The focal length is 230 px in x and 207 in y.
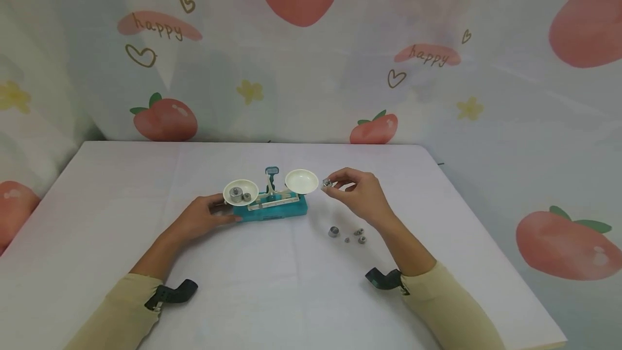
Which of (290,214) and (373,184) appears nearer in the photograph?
(373,184)

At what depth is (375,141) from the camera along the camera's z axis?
77.3 centimetres

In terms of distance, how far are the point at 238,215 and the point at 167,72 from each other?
0.412 metres

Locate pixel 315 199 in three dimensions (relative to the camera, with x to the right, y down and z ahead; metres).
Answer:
(0.040, 0.067, 0.579)

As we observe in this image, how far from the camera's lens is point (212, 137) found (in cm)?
70.4

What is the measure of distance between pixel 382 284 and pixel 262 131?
0.511 m

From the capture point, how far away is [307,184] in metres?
0.480

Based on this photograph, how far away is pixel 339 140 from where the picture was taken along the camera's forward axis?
28.96 inches

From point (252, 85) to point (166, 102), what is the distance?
0.241 m

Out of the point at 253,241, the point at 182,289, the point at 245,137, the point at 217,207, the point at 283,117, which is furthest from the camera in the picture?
the point at 245,137

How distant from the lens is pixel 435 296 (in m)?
0.344

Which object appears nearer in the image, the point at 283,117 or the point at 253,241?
the point at 253,241

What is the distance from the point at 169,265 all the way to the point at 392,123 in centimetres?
69.7

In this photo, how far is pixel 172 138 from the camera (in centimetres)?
67.4

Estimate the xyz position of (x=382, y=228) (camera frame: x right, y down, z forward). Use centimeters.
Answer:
(13.6, 9.6, 38.4)

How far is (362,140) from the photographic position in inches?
29.83

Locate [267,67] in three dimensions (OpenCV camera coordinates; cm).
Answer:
(-7.2, -26.7, 52.4)

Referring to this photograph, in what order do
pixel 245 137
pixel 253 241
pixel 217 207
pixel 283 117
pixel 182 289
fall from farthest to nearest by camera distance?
pixel 245 137 → pixel 283 117 → pixel 217 207 → pixel 253 241 → pixel 182 289

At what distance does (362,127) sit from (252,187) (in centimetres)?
40.9

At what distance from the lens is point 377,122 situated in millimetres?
705

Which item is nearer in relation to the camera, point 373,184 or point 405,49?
point 373,184

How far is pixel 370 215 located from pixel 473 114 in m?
0.504

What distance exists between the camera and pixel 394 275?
40.4 cm
